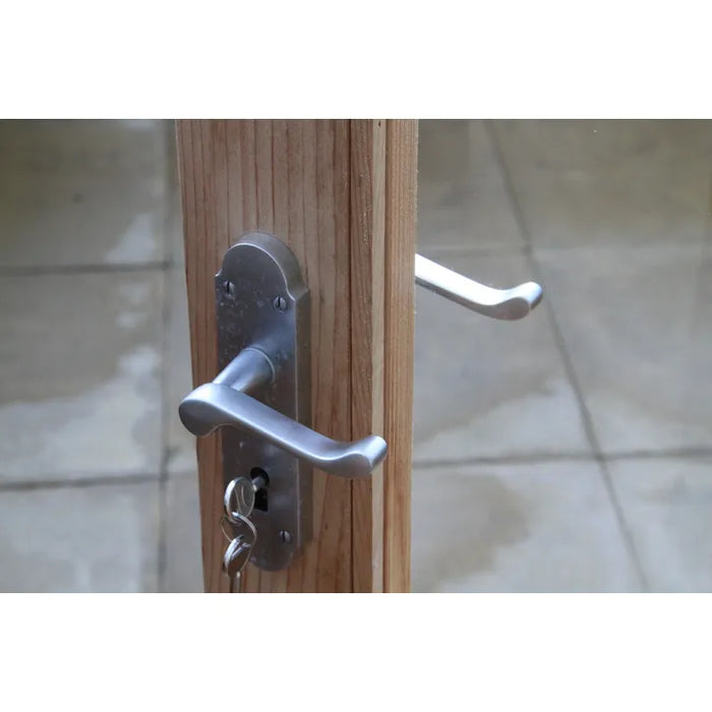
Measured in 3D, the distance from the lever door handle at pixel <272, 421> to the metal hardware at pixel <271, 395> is 49 mm.
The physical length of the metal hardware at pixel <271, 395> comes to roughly 163 mm.
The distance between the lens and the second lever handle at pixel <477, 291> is 906 mm.
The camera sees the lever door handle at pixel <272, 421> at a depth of 777 mm.
